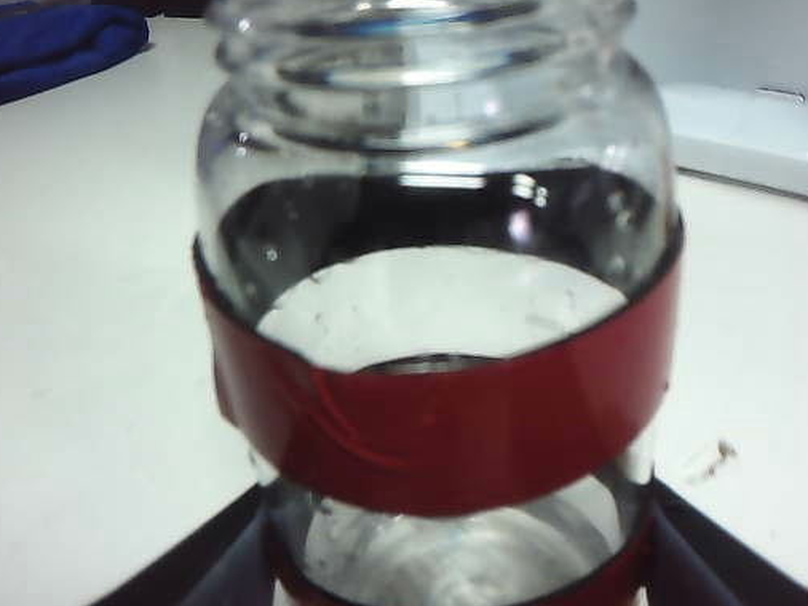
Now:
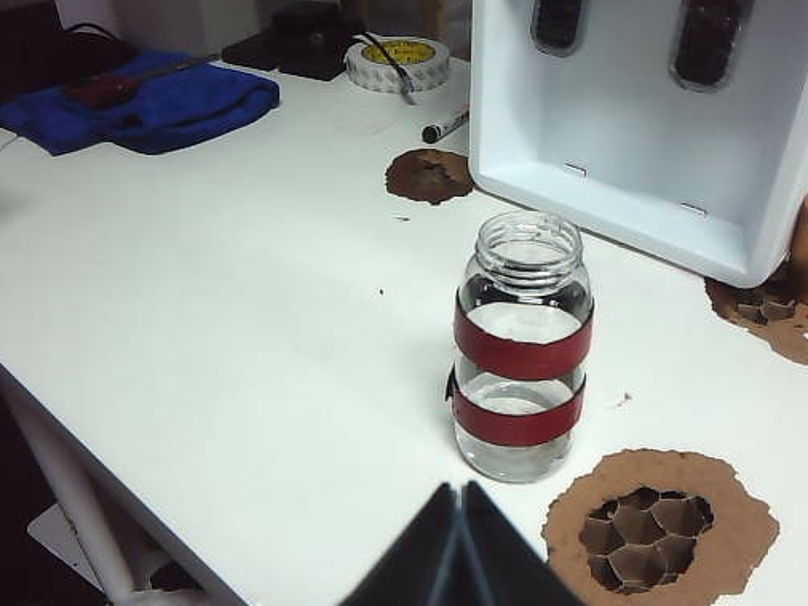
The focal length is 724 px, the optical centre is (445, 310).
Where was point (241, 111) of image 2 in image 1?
[90, 54]
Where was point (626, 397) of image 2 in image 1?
[723, 451]
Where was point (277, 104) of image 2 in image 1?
[147, 46]
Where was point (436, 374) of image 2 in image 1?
hidden
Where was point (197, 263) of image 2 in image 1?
out of view
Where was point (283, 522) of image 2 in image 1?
out of view
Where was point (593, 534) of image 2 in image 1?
out of view
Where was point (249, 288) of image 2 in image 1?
[5, 296]
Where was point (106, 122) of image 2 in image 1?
out of view
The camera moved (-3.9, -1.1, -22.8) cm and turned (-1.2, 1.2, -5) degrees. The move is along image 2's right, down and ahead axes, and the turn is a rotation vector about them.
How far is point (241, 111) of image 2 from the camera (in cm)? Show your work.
In image 1: (90, 54)
Lens distortion: small
Corrected for the turn = (90, 54) rotated by (1.2, -1.2, 5) degrees = (93, 3)
Parallax in x = 93 - 241 = -148 px
Pixels from centre = 93 - 445 = -352 px
Depth = (focal length * move right - pixels from centre * move ahead) / parallax = (724 * (-3.9) - (-352) * (-22.8)) / (-148) = (-2823.6 - 8025.6) / (-148) = -10849.2 / (-148) = 73.3 cm
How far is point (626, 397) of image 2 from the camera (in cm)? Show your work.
In image 1: (723, 451)
Lens distortion: small
Corrected for the turn = (723, 451) rotated by (1.2, -1.2, 5) degrees = (692, 457)
Parallax in x = 692 - 626 = 66 px
Pixels from centre = 692 - 445 = 247 px
Depth = (focal length * move right - pixels from centre * move ahead) / parallax = (724 * (-3.9) - 247 * (-22.8)) / 66 = (-2823.6 - (-5631.6)) / 66 = 2808 / 66 = 42.5 cm
